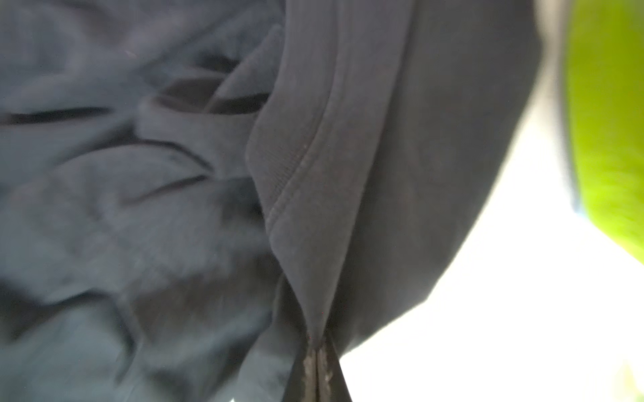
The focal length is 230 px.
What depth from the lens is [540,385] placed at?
0.527 feet

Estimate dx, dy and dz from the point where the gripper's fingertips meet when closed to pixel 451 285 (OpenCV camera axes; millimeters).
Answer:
(92, -4, 57)

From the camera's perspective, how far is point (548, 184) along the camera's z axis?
5.49 inches

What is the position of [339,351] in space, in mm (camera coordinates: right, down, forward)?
(14, 78, 135)

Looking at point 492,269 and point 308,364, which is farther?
point 492,269

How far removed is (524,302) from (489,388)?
0.064 meters

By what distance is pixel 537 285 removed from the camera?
5.88 inches

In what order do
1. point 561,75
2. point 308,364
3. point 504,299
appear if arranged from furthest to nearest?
point 504,299 → point 561,75 → point 308,364

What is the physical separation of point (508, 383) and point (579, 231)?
10.9 cm

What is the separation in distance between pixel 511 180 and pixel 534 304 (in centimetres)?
8.1

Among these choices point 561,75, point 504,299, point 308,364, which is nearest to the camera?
point 308,364

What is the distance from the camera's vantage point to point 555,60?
5.06 inches

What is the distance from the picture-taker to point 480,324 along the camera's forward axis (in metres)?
0.155

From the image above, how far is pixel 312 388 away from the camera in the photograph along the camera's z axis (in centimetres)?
6.4

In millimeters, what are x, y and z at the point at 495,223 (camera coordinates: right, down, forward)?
(115, 7, 144)

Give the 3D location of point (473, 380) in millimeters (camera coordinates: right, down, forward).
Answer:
(113, 113, 161)

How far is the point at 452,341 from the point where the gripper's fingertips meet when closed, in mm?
120

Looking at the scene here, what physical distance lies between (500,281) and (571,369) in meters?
0.083

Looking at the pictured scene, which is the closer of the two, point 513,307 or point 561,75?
point 561,75

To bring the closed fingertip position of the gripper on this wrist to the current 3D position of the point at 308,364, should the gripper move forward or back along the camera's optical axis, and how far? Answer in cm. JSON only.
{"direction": "back", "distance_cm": 2.3}

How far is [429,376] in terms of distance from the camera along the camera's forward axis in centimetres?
16.2

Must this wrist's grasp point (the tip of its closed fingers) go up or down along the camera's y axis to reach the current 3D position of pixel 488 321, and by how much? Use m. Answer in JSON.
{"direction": "down", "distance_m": 0.020}

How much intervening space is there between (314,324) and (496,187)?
0.446 feet

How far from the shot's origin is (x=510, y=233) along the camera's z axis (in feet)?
0.475

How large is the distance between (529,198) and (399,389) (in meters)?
0.150

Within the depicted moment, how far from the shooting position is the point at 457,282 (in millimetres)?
151
